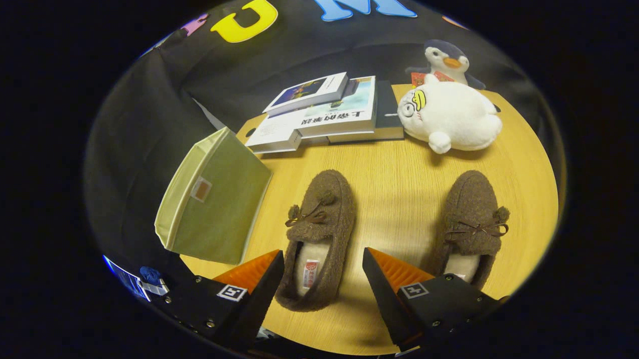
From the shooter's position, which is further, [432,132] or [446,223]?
[432,132]

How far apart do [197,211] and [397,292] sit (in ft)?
0.950

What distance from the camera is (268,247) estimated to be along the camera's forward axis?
28.7 centimetres

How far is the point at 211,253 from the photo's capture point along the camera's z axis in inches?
8.90

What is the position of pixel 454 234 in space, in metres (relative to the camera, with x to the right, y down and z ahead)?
(0.146, 0.066, 0.125)

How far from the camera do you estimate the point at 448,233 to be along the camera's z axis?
0.432ft

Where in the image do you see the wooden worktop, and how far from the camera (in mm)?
[395, 175], 261 mm

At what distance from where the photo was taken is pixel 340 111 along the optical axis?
0.303m

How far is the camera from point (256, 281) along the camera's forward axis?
0.263 ft

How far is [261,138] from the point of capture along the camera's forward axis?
0.387 metres

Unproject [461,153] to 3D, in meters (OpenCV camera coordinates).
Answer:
(0.261, -0.061, 0.219)

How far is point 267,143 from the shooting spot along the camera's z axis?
359mm

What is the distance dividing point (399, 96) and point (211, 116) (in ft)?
3.596

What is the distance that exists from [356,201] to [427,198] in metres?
0.117

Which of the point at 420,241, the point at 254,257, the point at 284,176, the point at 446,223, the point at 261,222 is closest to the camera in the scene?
the point at 446,223

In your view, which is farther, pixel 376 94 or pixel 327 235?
pixel 376 94

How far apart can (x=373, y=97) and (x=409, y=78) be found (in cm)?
31.0

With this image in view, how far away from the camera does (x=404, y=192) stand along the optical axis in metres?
0.237
